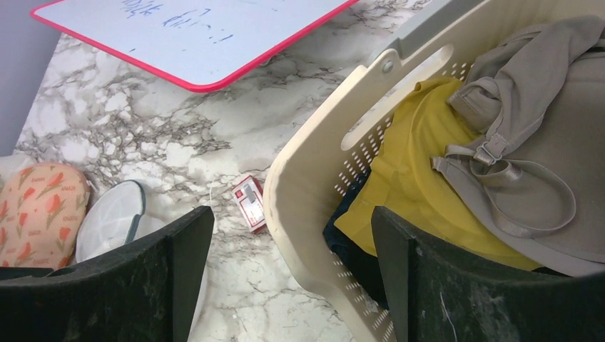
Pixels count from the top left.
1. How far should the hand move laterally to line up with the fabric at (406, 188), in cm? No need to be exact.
right by 8cm
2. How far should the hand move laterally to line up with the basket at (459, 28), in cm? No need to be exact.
right by 12cm
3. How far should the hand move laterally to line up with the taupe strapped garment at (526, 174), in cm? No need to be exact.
right by 16cm
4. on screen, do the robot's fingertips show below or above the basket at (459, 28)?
below
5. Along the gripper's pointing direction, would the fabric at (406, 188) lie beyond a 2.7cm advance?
yes
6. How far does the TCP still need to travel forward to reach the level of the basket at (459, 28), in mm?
139mm
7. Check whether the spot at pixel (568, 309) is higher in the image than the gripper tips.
no
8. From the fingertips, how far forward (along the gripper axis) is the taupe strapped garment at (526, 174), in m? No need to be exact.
0.05m
